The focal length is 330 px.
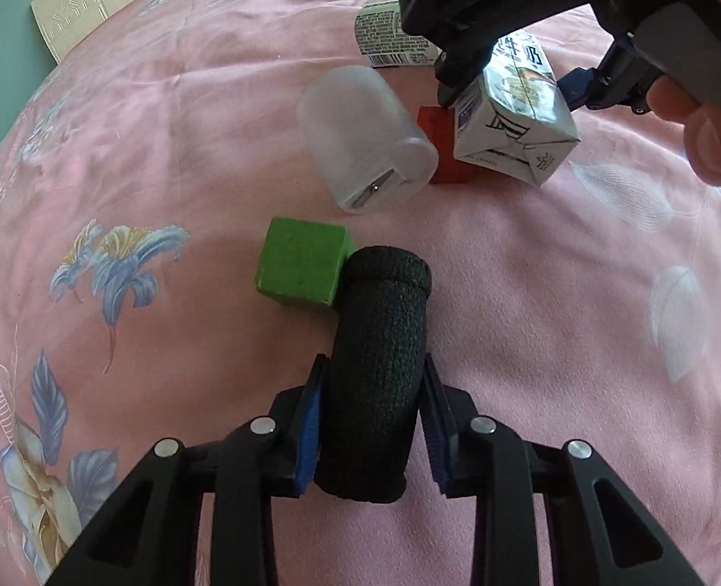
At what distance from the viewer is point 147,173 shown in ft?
0.568

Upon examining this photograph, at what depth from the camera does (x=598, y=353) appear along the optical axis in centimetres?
10.4

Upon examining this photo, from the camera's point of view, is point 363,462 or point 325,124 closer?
point 363,462

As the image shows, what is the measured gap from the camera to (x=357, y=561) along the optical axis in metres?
0.089

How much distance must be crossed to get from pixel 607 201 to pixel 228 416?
20.1 cm

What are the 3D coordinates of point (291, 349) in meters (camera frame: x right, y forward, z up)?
(-0.027, 0.124, -0.022)

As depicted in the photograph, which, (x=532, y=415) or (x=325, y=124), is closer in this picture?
(x=532, y=415)

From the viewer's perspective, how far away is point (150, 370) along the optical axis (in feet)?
0.409

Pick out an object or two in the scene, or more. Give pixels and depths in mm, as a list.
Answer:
- green block (300,269): 112 mm
- black roll (378,378): 95 mm

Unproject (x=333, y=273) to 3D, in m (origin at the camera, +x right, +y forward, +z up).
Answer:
(-0.009, 0.109, 0.006)

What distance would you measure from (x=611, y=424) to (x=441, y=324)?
8.3 centimetres

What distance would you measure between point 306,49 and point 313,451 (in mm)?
272

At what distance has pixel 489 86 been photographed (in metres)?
0.101

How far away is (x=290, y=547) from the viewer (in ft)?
0.309

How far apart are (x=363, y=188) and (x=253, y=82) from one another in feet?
0.508

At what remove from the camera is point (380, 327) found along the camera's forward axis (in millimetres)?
102

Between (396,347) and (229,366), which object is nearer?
(396,347)

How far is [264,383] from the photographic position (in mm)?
121
